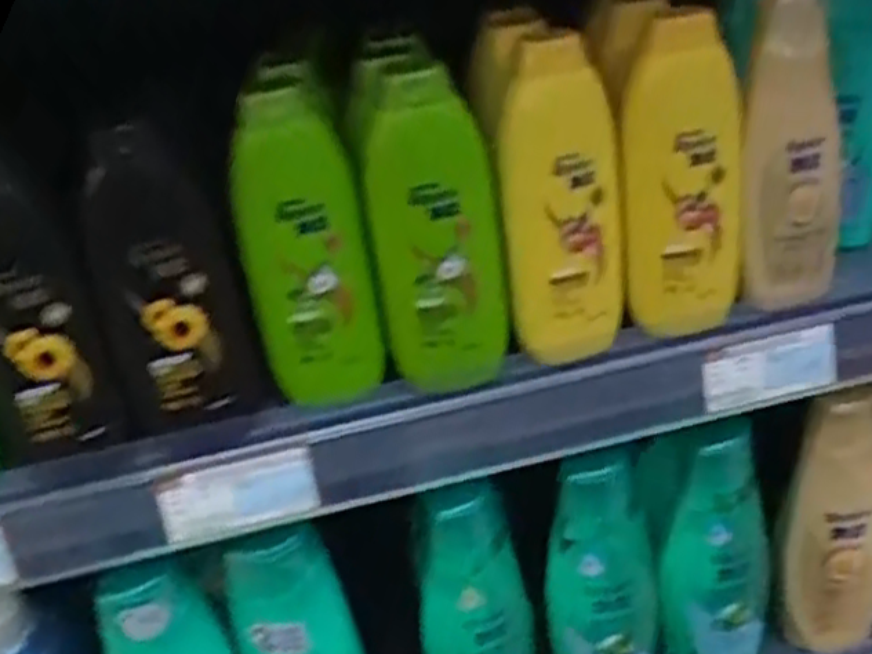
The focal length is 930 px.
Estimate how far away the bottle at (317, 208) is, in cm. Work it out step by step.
Edges: (265, 55), (333, 404)
Physical span ≈ 17.6 cm
Span in pixels = √((333 − 265)² + (404 − 55)²) = 356 px
Distance from the camera = focal length × physical span ÷ span in pixels = 930 × 17.6 ÷ 356 = 46.0 cm
